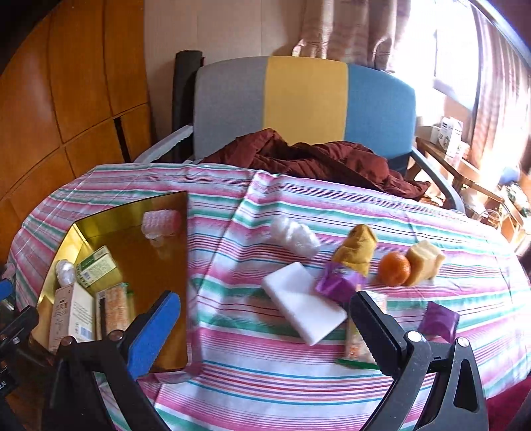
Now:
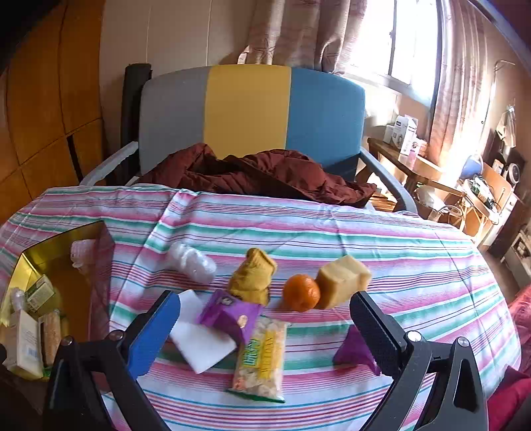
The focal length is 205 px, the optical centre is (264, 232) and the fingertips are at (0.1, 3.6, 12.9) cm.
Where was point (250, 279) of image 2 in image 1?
[362, 251]
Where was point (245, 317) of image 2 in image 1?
[359, 286]
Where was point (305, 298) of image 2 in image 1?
[401, 272]
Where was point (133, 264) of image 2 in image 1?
[222, 237]
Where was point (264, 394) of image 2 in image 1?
[374, 360]
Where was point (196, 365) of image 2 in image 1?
[312, 335]
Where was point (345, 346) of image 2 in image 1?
[426, 319]
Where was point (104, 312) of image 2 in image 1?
[191, 286]
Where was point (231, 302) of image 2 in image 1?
[348, 272]
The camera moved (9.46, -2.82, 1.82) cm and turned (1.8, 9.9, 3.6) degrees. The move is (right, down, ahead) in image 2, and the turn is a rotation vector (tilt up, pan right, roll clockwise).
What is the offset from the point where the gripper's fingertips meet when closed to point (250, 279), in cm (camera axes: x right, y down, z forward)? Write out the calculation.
Same point in image 1: (362, 251)
Lens distortion: too large to triangulate
Depth by eye: about 22.8 cm
Right of the camera = (x - centre x) * depth / focal length = (250 - 264) * 22.8 / 205 = -1.6 cm
Down from the camera = (y - centre y) * depth / focal length = (279 - 232) * 22.8 / 205 = 5.2 cm
Offset = (right, down, depth) - fingertips = (-1.6, 5.2, 22.8) - (0.1, 3.6, 12.9) = (-1.7, 1.6, 9.9) cm
Would closing now pinch that exact spot? no
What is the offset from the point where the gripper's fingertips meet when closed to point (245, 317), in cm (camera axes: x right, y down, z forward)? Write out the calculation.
Same point in image 1: (359, 286)
Lens distortion: too large to triangulate
Depth by eye: about 20.1 cm
Right of the camera: about -2.0 cm
Down from the camera: about 9.0 cm
Offset = (right, down, depth) - fingertips = (-2.0, 9.0, 20.1) - (0.1, 3.6, 12.9) = (-2.1, 5.4, 7.2) cm
Would closing now pinch that exact spot? no
